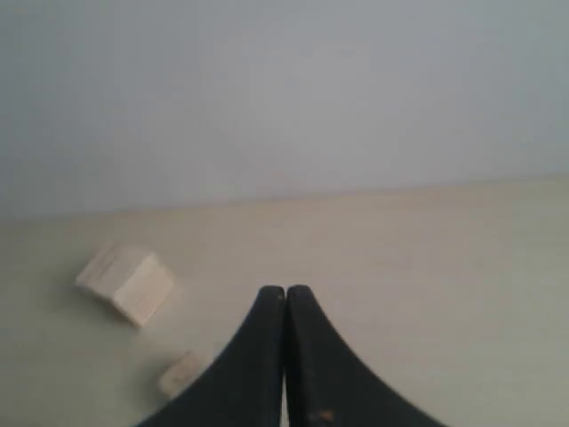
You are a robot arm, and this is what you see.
Question: Is distance camera to the bigger cube at 127,283 smaller than 300 mm? Answer yes or no.
Answer: No.

Question: Work out how far the small cube at 180,374 is from the camera's viewpoint. (in mm)
Answer: Roughly 475 mm from the viewpoint.

Question: Does the spot at 467,248 or the spot at 220,168 sit farther from the camera?
Answer: The spot at 220,168 is further away.

Question: is the spot at 358,312 nearer to camera compared to the spot at 195,269
Answer yes or no.
Answer: Yes.

Question: Of the spot at 341,373 and the spot at 308,52, is the latter farther from the camera? Answer yes or no.
Answer: Yes.

Question: The spot at 220,273 is how far from the camera? (in mm)
Answer: Its depth is about 621 mm.

